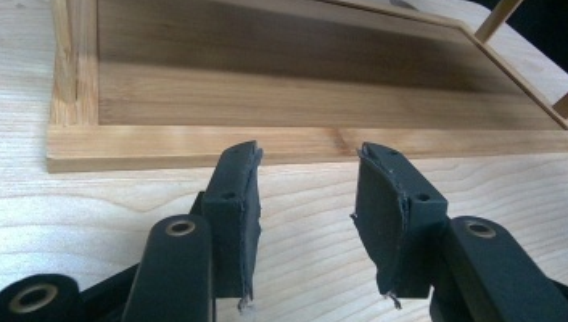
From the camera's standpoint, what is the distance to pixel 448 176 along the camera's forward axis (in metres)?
0.25

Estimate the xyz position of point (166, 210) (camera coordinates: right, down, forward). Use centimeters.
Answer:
(-5.3, 2.2, 15.7)

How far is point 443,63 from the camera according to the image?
370 millimetres

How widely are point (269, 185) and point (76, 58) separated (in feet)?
0.41

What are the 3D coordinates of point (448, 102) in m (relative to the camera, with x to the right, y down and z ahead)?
(0.147, -0.053, 0.315)

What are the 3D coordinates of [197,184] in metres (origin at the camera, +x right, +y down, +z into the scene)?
(-0.043, 0.012, 0.172)

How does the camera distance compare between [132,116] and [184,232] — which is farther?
[132,116]

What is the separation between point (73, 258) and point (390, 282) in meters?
0.12

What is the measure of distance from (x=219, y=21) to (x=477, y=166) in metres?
0.23

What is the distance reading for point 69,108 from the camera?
0.16 metres

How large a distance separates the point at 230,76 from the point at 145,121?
0.235 feet

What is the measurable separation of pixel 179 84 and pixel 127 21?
0.07 metres

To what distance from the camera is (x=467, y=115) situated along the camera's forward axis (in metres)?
0.31

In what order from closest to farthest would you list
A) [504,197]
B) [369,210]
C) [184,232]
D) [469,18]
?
1. [184,232]
2. [369,210]
3. [504,197]
4. [469,18]

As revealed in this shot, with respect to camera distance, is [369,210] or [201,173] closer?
[369,210]

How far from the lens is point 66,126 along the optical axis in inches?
6.17

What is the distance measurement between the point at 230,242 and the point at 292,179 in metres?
0.12

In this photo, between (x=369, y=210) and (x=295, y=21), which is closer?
(x=369, y=210)

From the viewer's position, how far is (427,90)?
0.32 m

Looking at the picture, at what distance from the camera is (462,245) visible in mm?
66

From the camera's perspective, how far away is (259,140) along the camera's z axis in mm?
194

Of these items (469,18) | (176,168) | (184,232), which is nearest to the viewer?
(184,232)

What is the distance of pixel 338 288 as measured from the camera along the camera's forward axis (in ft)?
0.53
